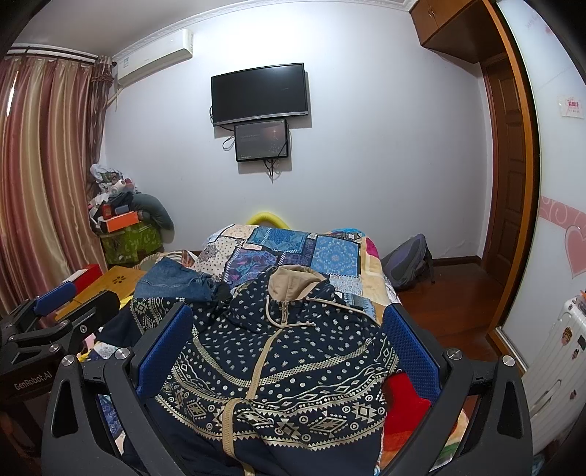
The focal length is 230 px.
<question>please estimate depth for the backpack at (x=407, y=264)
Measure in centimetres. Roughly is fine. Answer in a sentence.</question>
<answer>The backpack at (x=407, y=264) appears at a camera distance of 147 centimetres.</answer>
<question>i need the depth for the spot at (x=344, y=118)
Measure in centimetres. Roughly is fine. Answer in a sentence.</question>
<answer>The z-distance from the camera to the spot at (x=344, y=118) is 146 centimetres.</answer>
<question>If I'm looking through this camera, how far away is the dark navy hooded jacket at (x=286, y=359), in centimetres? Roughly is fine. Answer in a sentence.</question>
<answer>Seen from the camera, the dark navy hooded jacket at (x=286, y=359) lies at a depth of 35 centimetres.</answer>
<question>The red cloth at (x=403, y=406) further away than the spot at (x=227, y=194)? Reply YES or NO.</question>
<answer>NO.</answer>
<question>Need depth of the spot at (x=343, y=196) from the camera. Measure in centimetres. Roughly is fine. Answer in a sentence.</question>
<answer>The spot at (x=343, y=196) is at a depth of 167 centimetres.</answer>
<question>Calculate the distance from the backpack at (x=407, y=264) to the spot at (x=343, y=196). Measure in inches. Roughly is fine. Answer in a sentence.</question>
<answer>The 3D distance between the backpack at (x=407, y=264) and the spot at (x=343, y=196) comes to 28 inches.</answer>
